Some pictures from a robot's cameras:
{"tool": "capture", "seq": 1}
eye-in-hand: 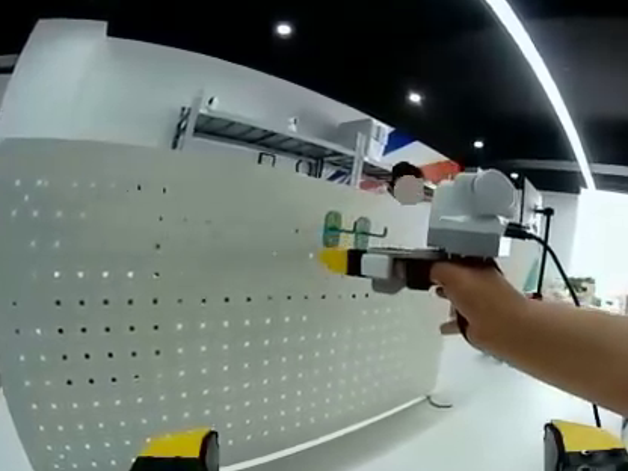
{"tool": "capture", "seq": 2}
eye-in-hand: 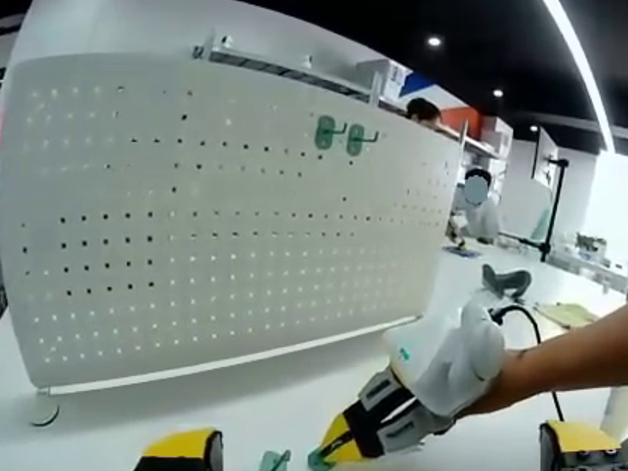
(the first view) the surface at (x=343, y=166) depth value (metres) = 3.35
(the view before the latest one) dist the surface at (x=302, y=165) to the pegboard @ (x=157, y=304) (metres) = 3.02
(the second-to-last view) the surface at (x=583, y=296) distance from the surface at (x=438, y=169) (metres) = 2.80
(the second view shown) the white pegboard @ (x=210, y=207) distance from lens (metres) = 0.35
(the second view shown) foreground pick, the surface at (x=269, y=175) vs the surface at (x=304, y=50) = surface at (x=269, y=175)
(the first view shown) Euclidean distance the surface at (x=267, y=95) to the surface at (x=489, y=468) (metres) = 3.18
